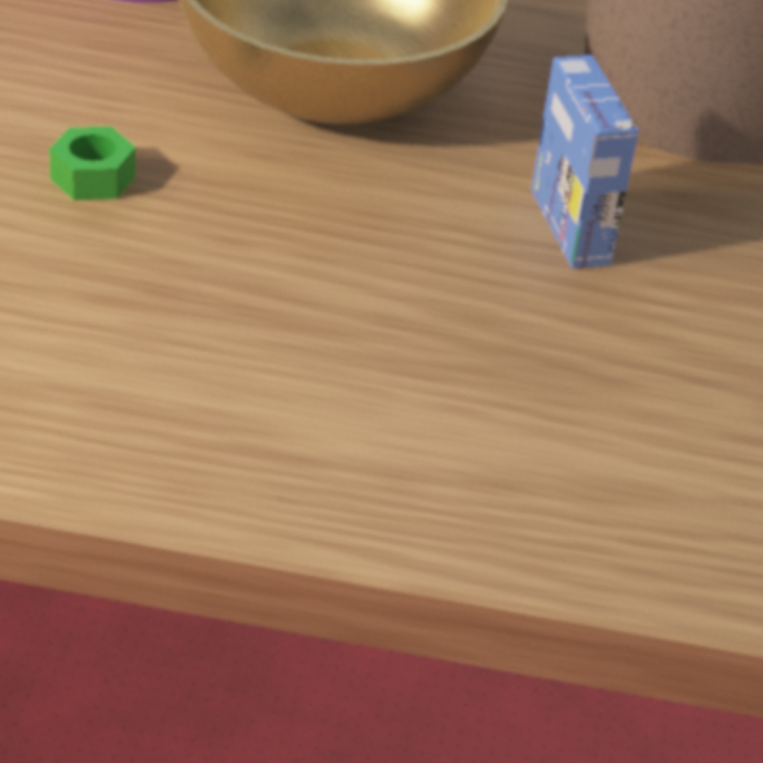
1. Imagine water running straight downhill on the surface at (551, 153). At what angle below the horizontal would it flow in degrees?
90°
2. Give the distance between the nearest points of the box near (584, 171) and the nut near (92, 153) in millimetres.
143 millimetres
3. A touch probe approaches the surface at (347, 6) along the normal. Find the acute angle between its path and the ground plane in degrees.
50°
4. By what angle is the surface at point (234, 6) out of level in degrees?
49°
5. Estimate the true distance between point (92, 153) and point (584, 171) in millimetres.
176 millimetres
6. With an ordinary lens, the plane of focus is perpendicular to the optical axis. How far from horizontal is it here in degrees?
48°
